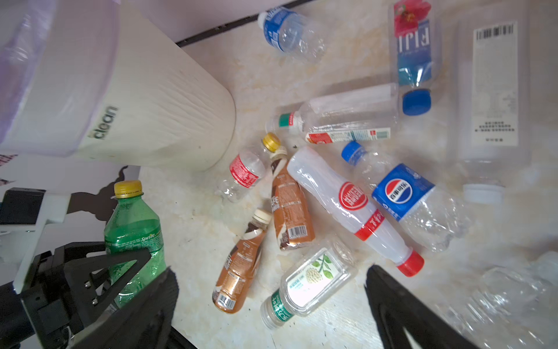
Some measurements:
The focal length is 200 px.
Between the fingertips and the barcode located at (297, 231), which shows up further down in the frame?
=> In the frame, the fingertips appear further down.
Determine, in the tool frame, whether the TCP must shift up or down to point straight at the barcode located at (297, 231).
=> In the gripper's frame, pointing straight at the barcode located at (297, 231) requires the gripper to move down.
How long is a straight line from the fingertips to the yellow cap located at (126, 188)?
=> The yellow cap located at (126, 188) is located 9.6 inches from the end effector's fingertips.
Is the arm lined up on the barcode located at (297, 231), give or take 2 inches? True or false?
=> False.
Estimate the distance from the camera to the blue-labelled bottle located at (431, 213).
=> Measured from the camera, the blue-labelled bottle located at (431, 213) is 8.4 inches away.
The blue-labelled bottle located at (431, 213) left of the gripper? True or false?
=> False.
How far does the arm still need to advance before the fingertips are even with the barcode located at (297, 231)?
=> Projected onto the approach axis, the distance from the fingertips to the barcode located at (297, 231) comes to 5.9 inches.
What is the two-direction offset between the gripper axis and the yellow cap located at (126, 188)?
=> Aligning the claw with the yellow cap located at (126, 188) in the end effector's frame takes 7.2 inches left and 2.0 inches down.
